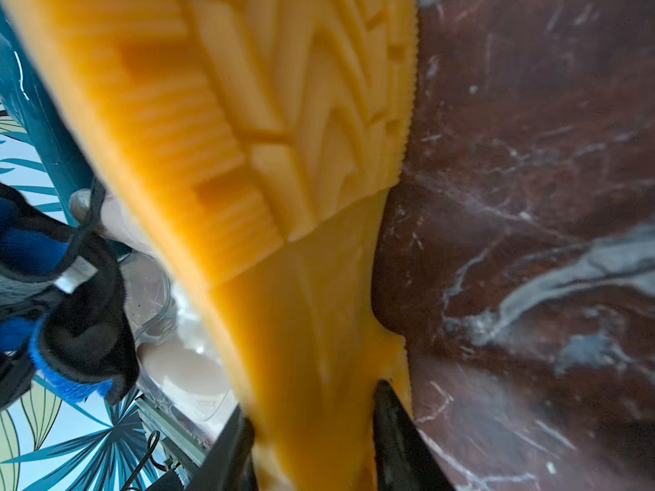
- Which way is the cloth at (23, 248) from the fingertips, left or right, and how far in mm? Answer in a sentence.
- The left-right offset of the cloth at (23, 248) with respect to the end effector is 212mm left.
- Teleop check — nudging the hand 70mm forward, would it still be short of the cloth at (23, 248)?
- yes
